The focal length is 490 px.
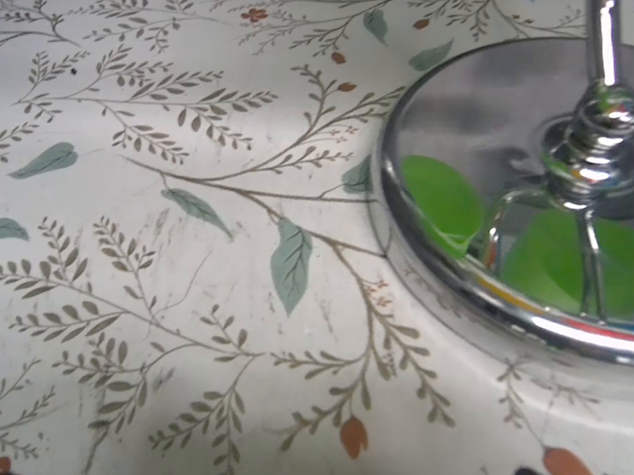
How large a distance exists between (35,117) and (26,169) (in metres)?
0.04

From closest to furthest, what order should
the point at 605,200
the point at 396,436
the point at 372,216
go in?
the point at 396,436
the point at 605,200
the point at 372,216

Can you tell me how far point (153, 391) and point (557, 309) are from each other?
0.12 meters

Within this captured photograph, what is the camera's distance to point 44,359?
16.2cm

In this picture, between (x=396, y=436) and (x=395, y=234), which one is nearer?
(x=396, y=436)

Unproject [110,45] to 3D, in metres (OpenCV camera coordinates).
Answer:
(-0.123, -0.107, 0.273)

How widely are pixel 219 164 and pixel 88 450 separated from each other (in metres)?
0.12

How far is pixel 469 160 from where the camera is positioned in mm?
181

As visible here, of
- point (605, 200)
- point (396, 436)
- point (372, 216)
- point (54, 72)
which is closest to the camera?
point (396, 436)

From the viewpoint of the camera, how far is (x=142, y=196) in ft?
0.67

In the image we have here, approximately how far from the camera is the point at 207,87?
24.6 centimetres

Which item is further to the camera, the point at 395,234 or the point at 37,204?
the point at 37,204

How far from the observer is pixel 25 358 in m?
0.16

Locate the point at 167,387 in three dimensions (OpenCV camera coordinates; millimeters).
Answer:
(-49, 46, 156)

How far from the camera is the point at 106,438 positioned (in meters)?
0.15

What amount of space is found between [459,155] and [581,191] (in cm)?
3.9

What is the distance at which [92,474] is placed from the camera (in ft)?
0.46

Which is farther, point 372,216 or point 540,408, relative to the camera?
point 372,216

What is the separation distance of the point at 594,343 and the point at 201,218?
0.453 feet

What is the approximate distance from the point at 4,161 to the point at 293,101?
143mm

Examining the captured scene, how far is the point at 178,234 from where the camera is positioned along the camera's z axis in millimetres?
192

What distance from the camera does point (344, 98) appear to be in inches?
9.35

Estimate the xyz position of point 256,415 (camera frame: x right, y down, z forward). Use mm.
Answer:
(-19, 51, 151)
